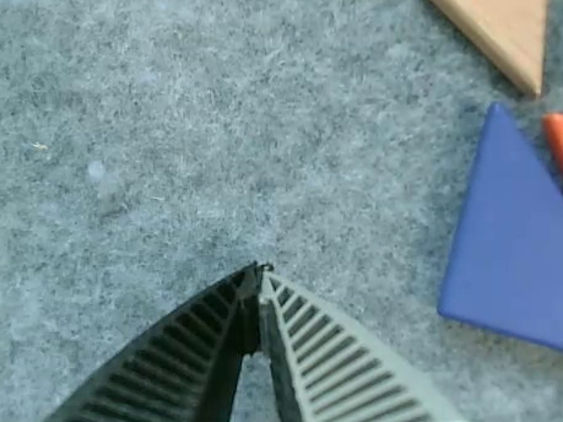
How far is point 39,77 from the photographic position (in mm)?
154

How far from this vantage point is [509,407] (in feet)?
0.408

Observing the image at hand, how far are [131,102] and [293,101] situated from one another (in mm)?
44

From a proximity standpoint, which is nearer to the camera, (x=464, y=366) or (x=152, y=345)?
(x=152, y=345)

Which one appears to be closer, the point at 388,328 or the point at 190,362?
the point at 190,362

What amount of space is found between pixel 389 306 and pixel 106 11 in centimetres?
10.8

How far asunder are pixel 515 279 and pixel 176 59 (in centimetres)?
9.8

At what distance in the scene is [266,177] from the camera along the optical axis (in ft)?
0.455

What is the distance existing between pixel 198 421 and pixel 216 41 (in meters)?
0.095

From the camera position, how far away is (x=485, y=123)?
0.121m

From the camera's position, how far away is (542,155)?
4.88 inches

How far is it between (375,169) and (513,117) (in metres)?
0.033

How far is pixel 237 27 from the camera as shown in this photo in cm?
14.1

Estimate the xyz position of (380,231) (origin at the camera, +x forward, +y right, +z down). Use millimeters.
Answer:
(132, 24, 5)

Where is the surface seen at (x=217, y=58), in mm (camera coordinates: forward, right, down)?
(142, -16, -39)

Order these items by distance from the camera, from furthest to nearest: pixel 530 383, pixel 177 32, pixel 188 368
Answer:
pixel 177 32, pixel 530 383, pixel 188 368

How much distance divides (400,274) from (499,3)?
0.208ft

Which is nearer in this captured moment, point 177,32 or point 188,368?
point 188,368

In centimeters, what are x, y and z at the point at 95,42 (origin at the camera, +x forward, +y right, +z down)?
(15.1, -5.1, -4.6)

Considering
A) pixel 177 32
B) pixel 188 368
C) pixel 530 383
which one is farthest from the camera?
pixel 177 32

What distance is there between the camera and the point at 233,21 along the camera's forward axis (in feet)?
0.465

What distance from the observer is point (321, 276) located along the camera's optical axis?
0.135 meters

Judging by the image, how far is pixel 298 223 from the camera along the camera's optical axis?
136 millimetres
